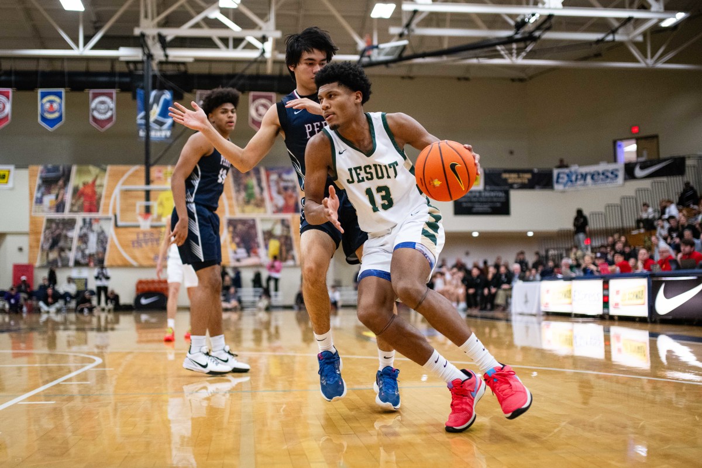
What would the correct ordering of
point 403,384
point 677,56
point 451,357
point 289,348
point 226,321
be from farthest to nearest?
point 677,56
point 226,321
point 289,348
point 451,357
point 403,384

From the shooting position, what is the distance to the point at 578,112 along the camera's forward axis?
25.3 m

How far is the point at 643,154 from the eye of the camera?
75.6ft

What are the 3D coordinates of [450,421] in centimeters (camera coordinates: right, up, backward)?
(43, -81, -263)

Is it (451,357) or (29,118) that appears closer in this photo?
(451,357)

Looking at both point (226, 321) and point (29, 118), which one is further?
point (29, 118)

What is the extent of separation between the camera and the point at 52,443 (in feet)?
8.29

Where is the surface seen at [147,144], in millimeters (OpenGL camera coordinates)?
(-6138, 2711, -18297)

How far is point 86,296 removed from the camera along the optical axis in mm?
20266

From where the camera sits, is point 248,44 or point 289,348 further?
point 248,44

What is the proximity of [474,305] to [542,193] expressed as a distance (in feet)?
23.6

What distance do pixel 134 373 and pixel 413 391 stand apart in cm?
239

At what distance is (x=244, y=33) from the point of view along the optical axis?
16.6m

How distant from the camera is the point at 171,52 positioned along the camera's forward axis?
59.0 ft

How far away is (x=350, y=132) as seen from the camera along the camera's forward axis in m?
3.15

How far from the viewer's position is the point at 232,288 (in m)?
20.7

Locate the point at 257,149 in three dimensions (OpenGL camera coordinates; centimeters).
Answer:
(-54, 49, -352)

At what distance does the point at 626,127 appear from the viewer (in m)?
23.6

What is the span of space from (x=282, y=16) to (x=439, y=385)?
64.6 feet

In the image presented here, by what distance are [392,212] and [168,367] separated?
118 inches

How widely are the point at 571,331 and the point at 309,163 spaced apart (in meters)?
6.43

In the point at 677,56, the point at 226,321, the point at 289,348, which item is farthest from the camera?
the point at 677,56

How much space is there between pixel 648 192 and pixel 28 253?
2216cm
